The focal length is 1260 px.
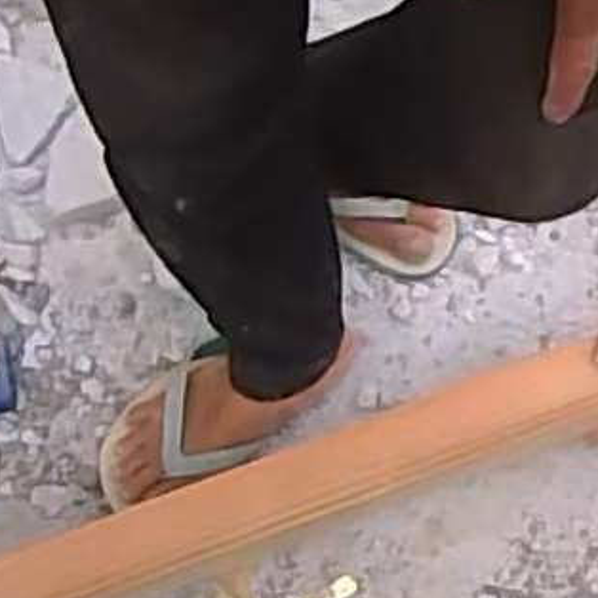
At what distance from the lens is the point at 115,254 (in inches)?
45.57

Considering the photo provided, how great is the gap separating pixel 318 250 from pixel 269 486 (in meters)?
0.177

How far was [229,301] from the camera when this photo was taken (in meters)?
0.943

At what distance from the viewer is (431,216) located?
1159 mm

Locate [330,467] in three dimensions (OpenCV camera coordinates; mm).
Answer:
(23, 124, 917)

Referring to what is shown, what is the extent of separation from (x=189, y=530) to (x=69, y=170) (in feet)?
1.371

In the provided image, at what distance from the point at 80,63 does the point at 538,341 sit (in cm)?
57.3

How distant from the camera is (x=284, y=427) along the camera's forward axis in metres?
1.082

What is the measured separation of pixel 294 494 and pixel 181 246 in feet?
0.647

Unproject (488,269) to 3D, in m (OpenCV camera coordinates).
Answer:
(0.171, -0.025, 1.151)

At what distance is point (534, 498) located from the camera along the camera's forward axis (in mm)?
1073

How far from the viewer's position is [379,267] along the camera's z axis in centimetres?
114.8

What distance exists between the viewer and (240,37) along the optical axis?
2.201ft

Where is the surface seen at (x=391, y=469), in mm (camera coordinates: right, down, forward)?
(68, 126, 923)

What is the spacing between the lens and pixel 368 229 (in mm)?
1149

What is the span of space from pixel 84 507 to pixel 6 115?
0.375 meters

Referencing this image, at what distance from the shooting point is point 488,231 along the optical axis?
1160 millimetres

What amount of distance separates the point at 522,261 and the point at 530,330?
6.5 centimetres
